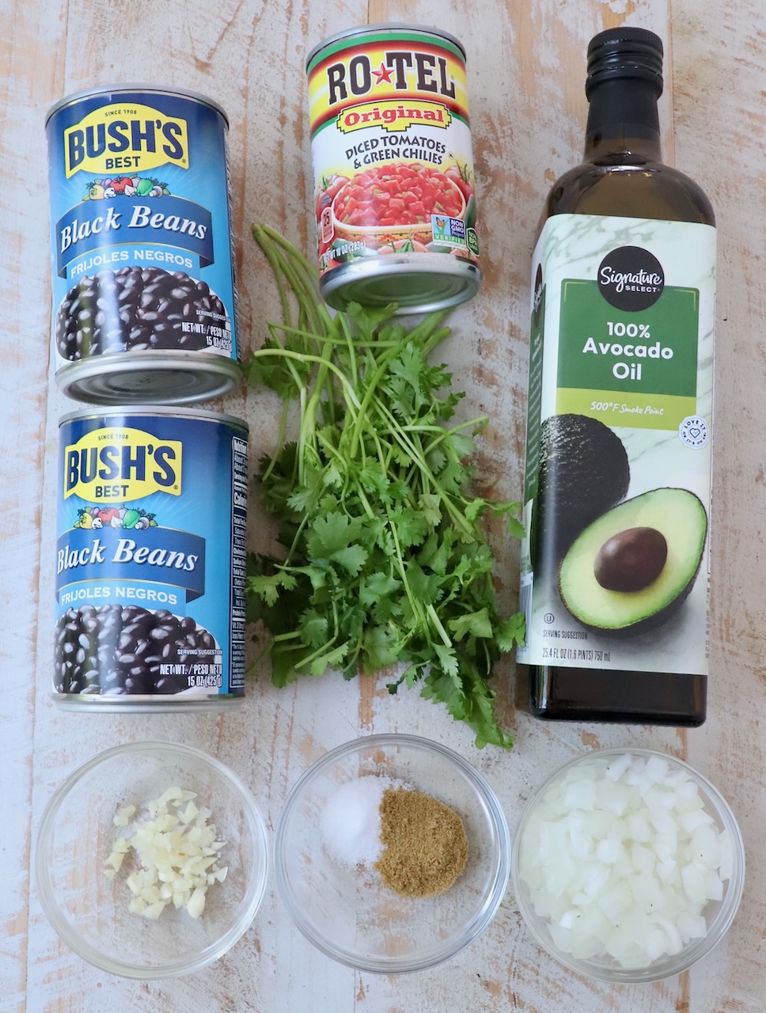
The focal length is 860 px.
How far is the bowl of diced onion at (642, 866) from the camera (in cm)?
35.7
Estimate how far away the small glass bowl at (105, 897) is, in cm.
37.9
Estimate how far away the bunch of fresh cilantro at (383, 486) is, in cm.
35.5
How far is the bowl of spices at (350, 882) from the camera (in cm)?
37.9
